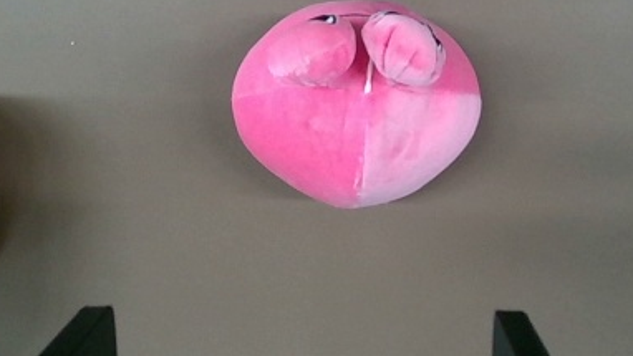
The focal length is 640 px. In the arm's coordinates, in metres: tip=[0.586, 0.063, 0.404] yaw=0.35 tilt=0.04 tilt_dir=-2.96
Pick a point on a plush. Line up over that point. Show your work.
Plush: pixel (355, 98)
Where the gripper would land: (350, 139)
Gap right in the picture ~ 0.004 m
Gap up in the picture ~ 0.027 m
Picture right, in the arm's axes = (cos(yaw), sin(yaw)) = (cos(0.35), sin(0.35)) = (0.939, 0.343)
Picture up, in the arm's axes = (-sin(yaw), cos(yaw)) = (-0.343, 0.939)
Move = gap right * picture right + gap up * picture up = 0.004 * (0.939, 0.343) + 0.027 * (-0.343, 0.939) = (-0.006, 0.027) m
Target = tip + move = (0.586, 0.063) + (-0.006, 0.027) = (0.580, 0.090) m
Distance to move = sqrt((-0.006)**2 + 0.027**2) = 0.028 m
Lined up already (within 0.02 m)? 0.028 >= 0.02, so no
